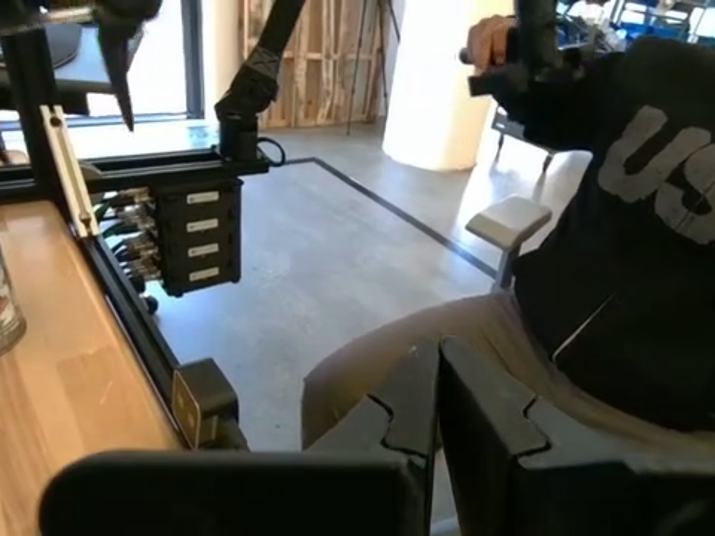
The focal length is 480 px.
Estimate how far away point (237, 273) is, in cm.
79.5
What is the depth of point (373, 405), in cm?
7.2
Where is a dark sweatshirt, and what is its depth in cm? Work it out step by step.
Location: (697, 255)
Edges: (673, 42), (708, 429)
Size in the image = sqrt((708 - 673)^2 + (429 - 42)^2) = 389 px
Physical size ≈ 51.4 cm
Distance from the camera = focal length * physical size / size in the image = 480 * 51.4 / 389 = 63.4 cm
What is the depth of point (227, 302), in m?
1.769
